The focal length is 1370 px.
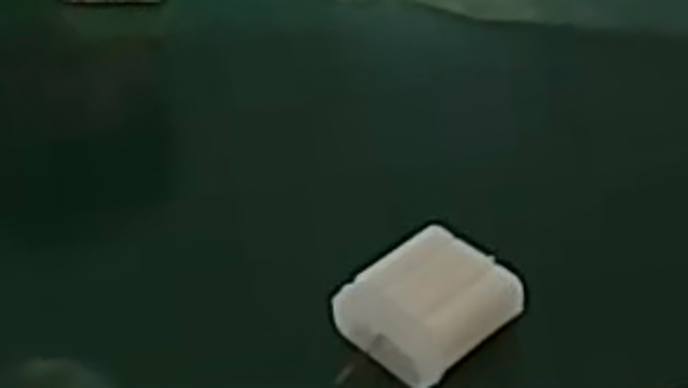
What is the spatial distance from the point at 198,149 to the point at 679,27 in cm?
53.0

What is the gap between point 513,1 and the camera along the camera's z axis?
2.469 feet

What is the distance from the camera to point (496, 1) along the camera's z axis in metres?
0.750

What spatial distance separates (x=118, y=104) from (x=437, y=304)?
778 millimetres

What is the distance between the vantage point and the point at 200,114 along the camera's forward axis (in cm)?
118.0

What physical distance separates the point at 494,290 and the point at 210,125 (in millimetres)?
775

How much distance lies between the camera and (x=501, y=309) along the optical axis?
0.437m

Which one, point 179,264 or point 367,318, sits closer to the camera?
point 367,318

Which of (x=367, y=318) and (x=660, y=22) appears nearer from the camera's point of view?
(x=367, y=318)

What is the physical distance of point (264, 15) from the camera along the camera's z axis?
3.490ft

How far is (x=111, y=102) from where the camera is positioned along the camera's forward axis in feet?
3.817

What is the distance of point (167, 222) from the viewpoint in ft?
4.006

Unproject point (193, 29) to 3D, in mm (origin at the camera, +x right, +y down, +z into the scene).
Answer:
(-119, -130, 1081)

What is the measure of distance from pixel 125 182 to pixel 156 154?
0.124 ft

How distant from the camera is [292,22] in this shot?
1100 mm

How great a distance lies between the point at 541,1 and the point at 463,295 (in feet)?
1.164

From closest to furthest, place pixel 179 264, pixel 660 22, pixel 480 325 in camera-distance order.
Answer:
1. pixel 480 325
2. pixel 660 22
3. pixel 179 264

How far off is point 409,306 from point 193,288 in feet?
2.729

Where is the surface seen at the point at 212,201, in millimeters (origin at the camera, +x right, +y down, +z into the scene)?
(-117, 6, 1215)

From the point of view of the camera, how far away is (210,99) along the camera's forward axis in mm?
1174

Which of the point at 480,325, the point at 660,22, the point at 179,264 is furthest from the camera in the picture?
the point at 179,264

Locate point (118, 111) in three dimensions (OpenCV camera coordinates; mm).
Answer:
(-193, -70, 1167)
